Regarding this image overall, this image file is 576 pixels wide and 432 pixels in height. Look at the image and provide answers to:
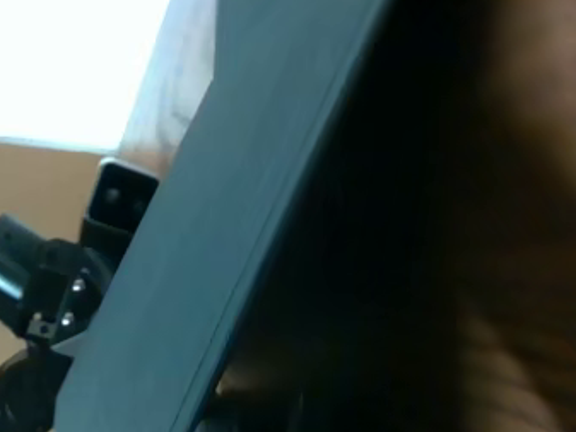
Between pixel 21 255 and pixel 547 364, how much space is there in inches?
14.78

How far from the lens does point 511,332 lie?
0.319 ft

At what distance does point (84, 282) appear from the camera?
0.320 m

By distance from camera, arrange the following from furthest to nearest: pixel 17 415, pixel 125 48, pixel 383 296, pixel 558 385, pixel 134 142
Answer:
pixel 134 142, pixel 125 48, pixel 17 415, pixel 383 296, pixel 558 385

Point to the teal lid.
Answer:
(205, 224)

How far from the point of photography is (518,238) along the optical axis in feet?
0.317

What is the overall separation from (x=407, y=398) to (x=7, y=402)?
346 mm

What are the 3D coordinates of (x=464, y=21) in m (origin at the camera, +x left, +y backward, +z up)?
(-0.033, -0.110, 0.037)

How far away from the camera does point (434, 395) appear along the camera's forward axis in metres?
0.116

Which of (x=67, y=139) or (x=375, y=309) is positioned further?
(x=67, y=139)

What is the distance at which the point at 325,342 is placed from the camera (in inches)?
6.43

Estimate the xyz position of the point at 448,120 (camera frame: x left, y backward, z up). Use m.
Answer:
(-0.031, -0.114, 0.019)

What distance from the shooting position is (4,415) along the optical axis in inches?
14.56

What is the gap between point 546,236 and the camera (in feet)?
0.299

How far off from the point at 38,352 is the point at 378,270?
32.4cm

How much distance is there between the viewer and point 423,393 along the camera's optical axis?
120 millimetres

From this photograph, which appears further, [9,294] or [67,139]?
[67,139]

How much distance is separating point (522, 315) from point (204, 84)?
257mm
